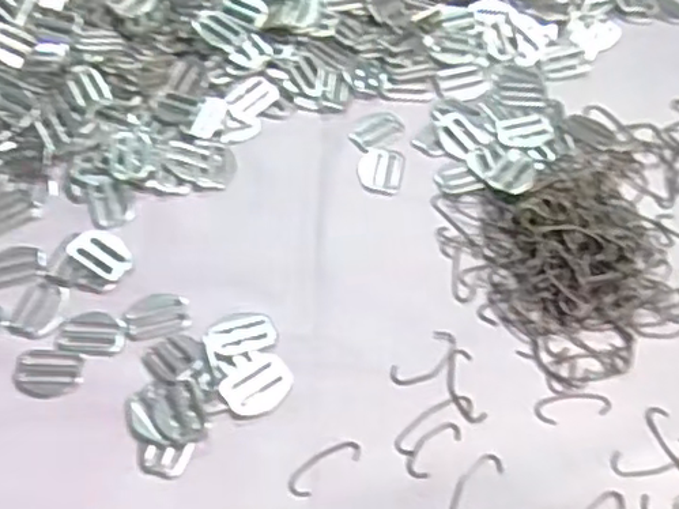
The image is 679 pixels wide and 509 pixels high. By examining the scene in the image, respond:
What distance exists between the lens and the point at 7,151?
480mm

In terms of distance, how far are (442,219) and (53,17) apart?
0.939ft

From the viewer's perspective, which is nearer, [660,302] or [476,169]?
[660,302]

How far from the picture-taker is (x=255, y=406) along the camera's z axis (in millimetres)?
388

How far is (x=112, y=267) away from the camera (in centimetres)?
43.5

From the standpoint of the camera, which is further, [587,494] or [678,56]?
[678,56]

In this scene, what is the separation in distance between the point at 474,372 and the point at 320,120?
19.2 cm

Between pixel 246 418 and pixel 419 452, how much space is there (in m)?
0.084

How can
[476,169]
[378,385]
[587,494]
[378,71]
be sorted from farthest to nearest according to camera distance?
[378,71], [476,169], [378,385], [587,494]

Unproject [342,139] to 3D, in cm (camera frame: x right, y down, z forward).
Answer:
(0.2, -7.1, 48.8)

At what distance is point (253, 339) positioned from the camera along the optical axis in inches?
16.12

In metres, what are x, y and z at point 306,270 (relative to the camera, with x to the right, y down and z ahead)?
(-0.018, 0.009, 0.436)

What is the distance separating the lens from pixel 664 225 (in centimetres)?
44.6

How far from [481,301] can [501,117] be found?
136mm

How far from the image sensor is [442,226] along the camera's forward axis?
0.448 meters

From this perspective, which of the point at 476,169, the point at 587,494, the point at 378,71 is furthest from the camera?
the point at 378,71

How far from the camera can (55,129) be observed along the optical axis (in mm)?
483

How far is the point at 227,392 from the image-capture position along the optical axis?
38.9 cm

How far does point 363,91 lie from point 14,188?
21.8 centimetres

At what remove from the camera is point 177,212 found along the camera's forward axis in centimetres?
46.0

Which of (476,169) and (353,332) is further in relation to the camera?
(476,169)

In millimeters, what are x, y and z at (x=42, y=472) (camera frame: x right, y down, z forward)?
(-137, 101, 374)

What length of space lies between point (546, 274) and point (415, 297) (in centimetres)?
7.0
